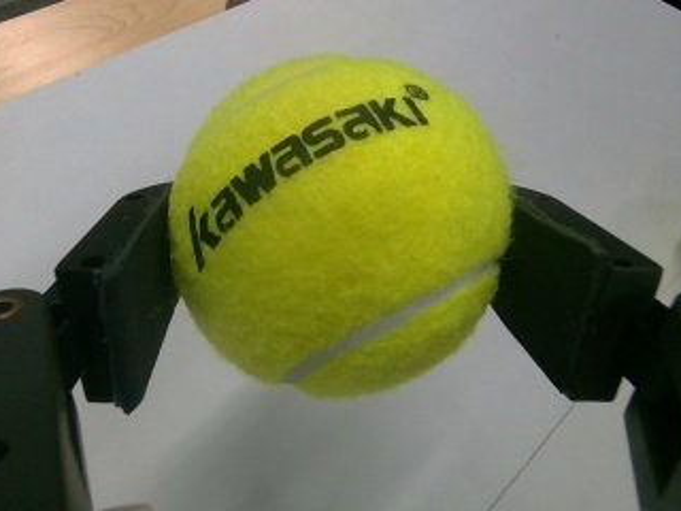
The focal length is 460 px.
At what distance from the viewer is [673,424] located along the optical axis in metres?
0.071

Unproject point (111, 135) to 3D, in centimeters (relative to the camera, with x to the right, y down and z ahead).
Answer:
(-12.0, -6.3, 23.3)

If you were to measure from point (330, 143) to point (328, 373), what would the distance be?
1.33 inches

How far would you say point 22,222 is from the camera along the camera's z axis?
201 millimetres

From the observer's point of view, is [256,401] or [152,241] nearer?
[152,241]

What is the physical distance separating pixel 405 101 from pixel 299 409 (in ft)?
0.473

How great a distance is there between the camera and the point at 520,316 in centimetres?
9.6

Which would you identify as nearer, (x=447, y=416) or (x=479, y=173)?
(x=479, y=173)

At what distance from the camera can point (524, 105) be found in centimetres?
29.6

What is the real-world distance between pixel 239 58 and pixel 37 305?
0.799ft

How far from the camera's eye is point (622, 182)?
0.903 feet

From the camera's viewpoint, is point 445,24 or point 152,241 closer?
point 152,241

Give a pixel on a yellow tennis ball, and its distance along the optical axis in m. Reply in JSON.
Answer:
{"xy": [341, 224], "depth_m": 0.060}

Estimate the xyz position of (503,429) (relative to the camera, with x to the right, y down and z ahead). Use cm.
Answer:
(6.5, 7.0, 19.2)

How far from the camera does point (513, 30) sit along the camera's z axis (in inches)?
13.23

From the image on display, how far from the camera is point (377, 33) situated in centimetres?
31.0

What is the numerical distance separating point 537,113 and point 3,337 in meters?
0.303

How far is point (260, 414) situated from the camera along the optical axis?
0.178 meters
